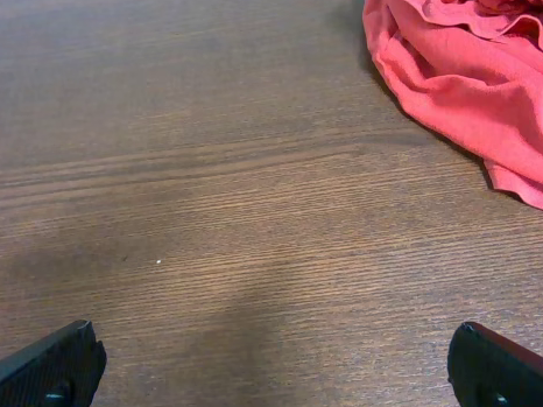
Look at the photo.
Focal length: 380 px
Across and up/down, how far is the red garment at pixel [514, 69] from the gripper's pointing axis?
14.2 cm to the right and 5.1 cm up
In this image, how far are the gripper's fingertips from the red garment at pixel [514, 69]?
around 22.3 cm
